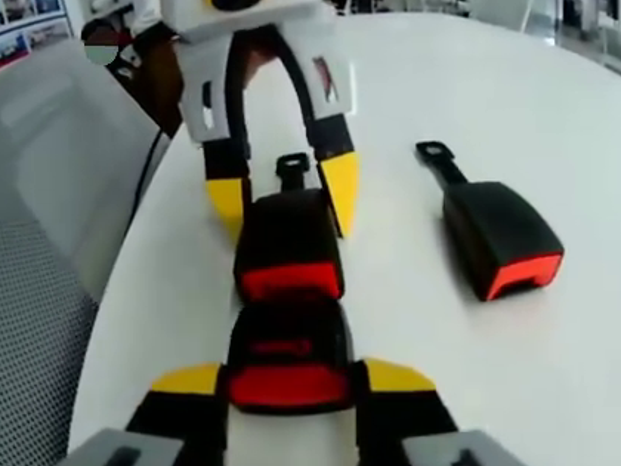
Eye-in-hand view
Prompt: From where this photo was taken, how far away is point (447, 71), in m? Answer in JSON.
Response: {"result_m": 0.425}

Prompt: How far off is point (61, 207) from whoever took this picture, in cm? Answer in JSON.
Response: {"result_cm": 18.7}

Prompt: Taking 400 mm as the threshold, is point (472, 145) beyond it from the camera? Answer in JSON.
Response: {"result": false}

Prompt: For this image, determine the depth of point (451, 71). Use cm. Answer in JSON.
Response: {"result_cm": 42.4}

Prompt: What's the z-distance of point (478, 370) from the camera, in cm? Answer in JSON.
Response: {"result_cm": 11.6}

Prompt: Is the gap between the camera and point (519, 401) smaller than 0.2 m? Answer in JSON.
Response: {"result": true}

